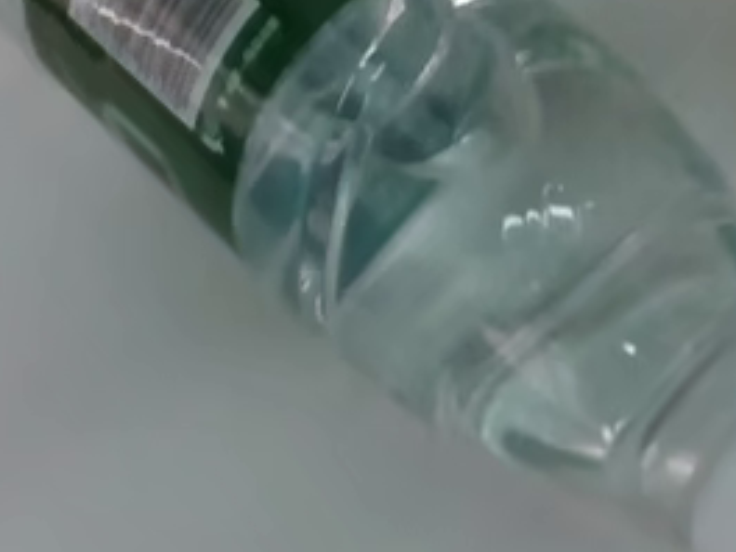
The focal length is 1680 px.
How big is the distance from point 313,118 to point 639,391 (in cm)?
5.8

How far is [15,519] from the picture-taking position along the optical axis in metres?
0.279

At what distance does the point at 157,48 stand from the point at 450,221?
0.054 metres

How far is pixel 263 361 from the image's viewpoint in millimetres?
282

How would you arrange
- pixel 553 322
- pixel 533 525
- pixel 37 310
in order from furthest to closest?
1. pixel 37 310
2. pixel 533 525
3. pixel 553 322

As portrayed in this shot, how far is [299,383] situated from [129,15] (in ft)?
0.210

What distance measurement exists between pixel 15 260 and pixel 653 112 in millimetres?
125

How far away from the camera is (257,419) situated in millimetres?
277

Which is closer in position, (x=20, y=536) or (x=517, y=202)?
(x=517, y=202)

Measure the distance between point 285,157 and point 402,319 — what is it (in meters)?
0.028

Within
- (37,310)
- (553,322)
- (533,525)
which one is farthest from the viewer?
(37,310)

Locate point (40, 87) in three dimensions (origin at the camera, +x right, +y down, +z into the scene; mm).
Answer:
(-59, -34, 326)

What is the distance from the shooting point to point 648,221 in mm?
220

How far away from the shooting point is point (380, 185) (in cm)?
22.7

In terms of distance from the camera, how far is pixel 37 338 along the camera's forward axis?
29.6 cm

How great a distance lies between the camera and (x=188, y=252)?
0.977ft

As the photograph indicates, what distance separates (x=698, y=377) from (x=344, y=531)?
0.072 metres

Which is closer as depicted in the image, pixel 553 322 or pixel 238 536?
pixel 553 322

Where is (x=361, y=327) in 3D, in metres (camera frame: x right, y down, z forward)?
(-0.001, 0.007, 0.233)

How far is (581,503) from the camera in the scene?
0.832 ft

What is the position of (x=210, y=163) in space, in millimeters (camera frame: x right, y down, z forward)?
(-22, -16, 244)

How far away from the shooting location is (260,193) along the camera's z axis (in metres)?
0.238

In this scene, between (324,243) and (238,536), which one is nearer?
(324,243)
